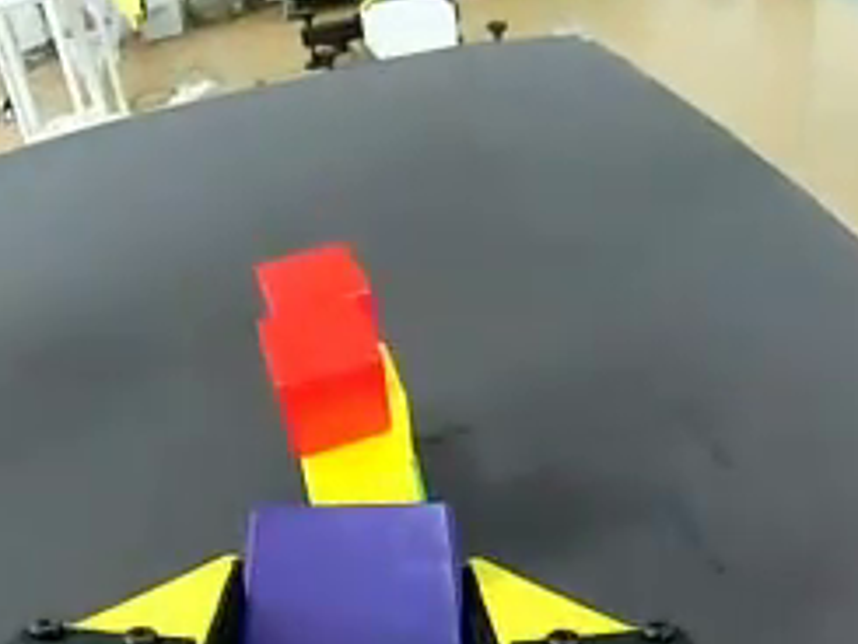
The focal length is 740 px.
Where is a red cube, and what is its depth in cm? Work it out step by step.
Location: (323, 351)
Edge pixels: (309, 310), (349, 444)
Size in pixels = √((349 - 309)² + (444 - 310)²) = 140 px
Physical size ≈ 4.0 cm
Distance = focal length × physical size / size in pixels = 740 × 4.0 / 140 = 21.1 cm
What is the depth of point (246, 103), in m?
0.677
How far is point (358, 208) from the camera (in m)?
0.497
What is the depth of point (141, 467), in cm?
33.0
